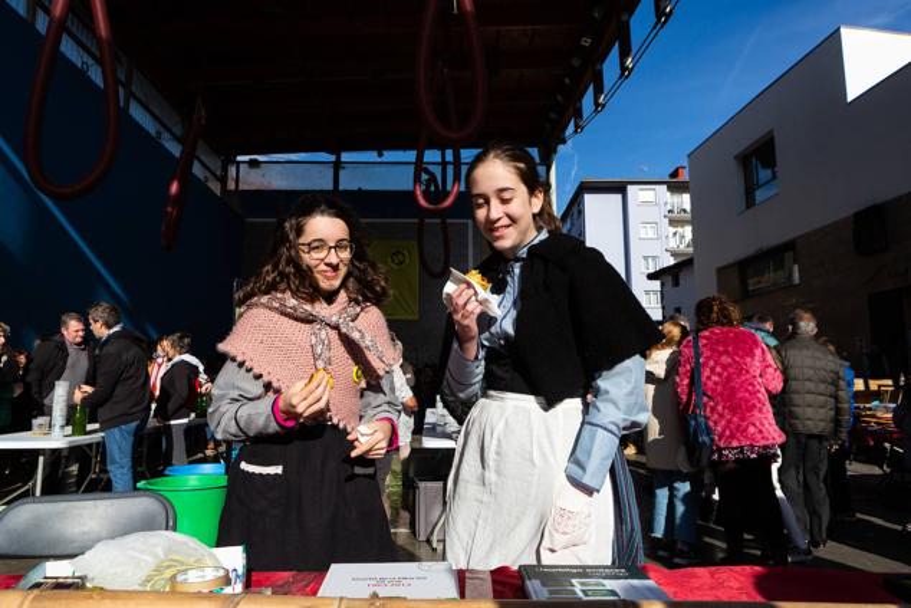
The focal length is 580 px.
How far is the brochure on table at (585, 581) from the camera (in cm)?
93.9
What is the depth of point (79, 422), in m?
4.984
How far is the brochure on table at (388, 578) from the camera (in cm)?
100.1
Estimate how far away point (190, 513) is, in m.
1.802
